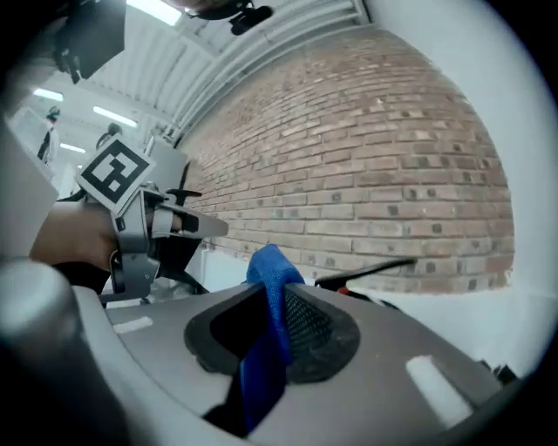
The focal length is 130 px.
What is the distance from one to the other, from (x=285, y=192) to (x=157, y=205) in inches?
20.51

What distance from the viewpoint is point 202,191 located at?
1.087 meters

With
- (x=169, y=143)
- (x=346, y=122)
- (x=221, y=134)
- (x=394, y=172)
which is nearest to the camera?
(x=394, y=172)

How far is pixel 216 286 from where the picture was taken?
71.2 centimetres

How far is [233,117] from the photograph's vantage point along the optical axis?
3.389 feet

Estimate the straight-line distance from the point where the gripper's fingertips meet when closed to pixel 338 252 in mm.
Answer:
398

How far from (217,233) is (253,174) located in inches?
24.79

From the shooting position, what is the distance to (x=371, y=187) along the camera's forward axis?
0.396 meters

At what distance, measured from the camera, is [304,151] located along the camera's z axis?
1.855ft

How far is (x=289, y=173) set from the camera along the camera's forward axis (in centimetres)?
59.7

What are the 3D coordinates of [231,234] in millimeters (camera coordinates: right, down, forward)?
(-280, 96, 761)

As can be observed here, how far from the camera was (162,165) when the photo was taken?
1.192 meters

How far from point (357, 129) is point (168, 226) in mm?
670

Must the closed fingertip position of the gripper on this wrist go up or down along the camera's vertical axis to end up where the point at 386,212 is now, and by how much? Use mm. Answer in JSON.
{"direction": "up", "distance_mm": 72}

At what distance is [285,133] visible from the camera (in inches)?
25.42

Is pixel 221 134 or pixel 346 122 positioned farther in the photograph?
pixel 221 134

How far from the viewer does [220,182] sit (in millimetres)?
927

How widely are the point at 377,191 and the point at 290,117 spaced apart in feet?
2.016

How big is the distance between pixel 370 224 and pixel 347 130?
40.5 cm

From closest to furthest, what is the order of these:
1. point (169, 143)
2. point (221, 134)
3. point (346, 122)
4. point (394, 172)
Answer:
point (394, 172) < point (346, 122) < point (221, 134) < point (169, 143)

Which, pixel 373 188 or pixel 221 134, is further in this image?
pixel 221 134

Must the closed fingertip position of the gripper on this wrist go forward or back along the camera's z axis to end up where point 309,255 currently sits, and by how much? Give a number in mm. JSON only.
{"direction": "forward", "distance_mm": 381}

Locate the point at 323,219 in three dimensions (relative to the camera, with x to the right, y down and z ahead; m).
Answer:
(0.170, 0.001, 0.482)

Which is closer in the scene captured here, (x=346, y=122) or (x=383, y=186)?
(x=383, y=186)

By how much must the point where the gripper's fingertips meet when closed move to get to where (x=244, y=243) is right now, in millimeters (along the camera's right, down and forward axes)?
(-174, 80, 582)

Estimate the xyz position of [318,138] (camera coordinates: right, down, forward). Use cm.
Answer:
(18.5, -36.5, 53.3)

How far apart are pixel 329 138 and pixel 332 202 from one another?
293mm
